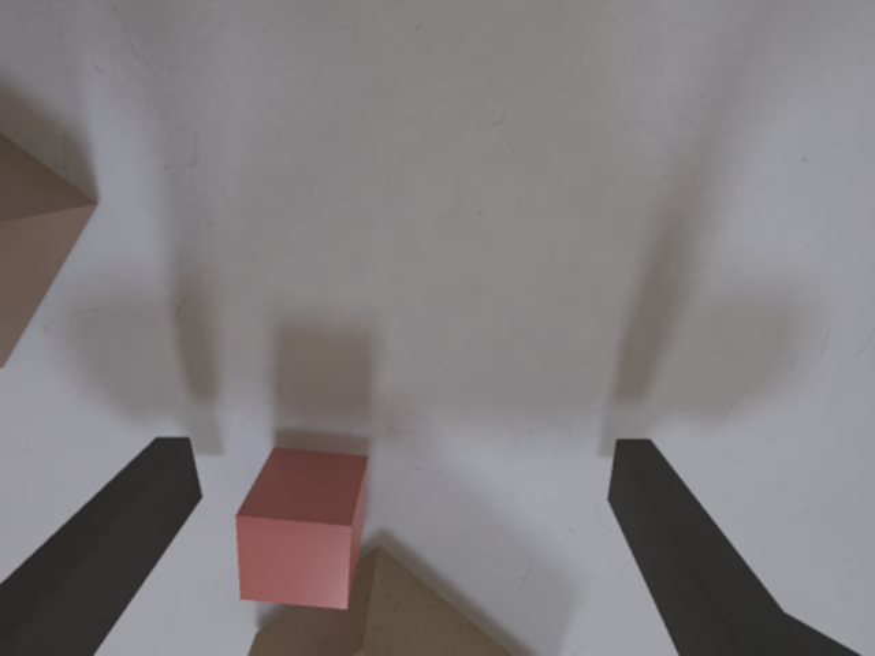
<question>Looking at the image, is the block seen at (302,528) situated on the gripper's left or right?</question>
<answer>left</answer>
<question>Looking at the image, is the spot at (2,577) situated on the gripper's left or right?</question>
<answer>left</answer>
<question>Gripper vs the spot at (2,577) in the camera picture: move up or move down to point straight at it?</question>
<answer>down</answer>
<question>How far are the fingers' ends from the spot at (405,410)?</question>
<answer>approx. 16mm</answer>
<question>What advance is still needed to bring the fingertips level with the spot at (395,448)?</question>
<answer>approx. 13mm</answer>
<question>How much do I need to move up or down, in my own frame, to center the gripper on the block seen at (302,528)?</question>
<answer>down: 7mm</answer>
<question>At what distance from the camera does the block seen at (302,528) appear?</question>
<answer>approx. 107mm</answer>
